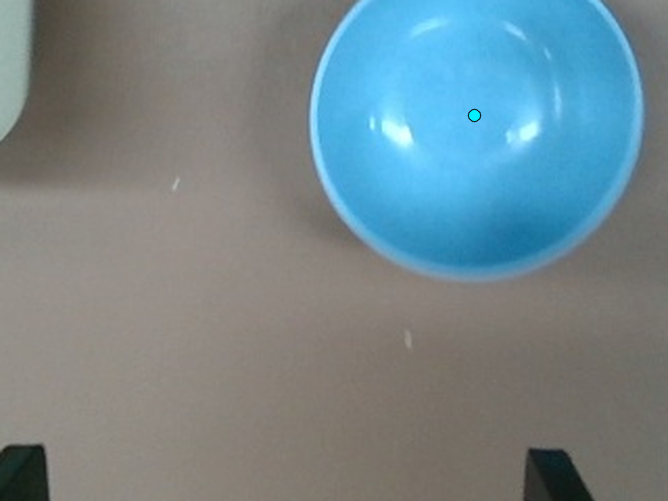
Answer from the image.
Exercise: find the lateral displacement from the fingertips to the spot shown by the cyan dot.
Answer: Roughly 7.3 cm right for the spot shown by the cyan dot.
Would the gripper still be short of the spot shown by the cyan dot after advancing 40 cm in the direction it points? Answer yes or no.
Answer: No.
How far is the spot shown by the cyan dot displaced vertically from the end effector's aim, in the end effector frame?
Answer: Should be 7.8 cm up.
